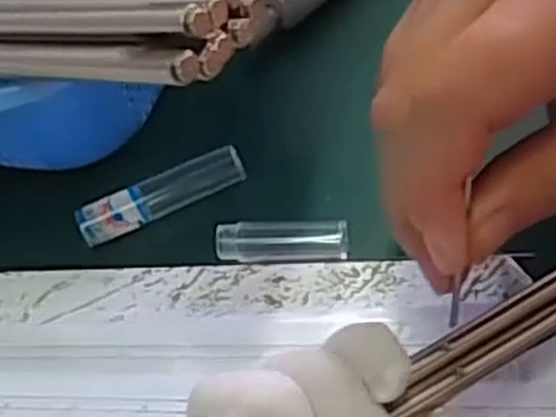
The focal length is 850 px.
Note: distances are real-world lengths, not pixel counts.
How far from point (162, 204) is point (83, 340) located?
0.053 metres

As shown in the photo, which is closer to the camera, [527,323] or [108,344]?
[527,323]

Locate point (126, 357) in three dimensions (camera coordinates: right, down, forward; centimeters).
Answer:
(-4.7, 4.6, 26.6)

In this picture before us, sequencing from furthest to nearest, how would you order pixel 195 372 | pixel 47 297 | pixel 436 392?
pixel 47 297 > pixel 195 372 > pixel 436 392

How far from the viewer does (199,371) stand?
0.260 metres

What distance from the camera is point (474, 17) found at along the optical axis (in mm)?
187

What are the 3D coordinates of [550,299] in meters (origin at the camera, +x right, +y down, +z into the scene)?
(0.077, 0.026, 0.233)

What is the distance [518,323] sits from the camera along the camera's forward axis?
0.752ft

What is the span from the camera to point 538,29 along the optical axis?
176 millimetres

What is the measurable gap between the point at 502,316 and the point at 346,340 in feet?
0.154

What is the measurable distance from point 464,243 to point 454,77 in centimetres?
3.9

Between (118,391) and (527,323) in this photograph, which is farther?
(118,391)

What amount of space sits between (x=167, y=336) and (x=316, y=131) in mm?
115

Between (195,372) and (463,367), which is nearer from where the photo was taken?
(463,367)

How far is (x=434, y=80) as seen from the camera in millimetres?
181

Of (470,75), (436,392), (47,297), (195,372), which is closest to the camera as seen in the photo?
(470,75)

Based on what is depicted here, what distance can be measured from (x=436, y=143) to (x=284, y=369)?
0.076 meters

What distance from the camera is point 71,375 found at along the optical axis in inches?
10.45

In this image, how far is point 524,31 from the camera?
176mm

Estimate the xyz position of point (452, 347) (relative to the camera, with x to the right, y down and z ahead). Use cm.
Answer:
(4.8, 3.8, 22.6)

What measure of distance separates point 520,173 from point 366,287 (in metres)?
0.090

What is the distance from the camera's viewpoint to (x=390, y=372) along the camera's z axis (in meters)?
0.201

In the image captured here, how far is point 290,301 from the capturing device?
0.274m
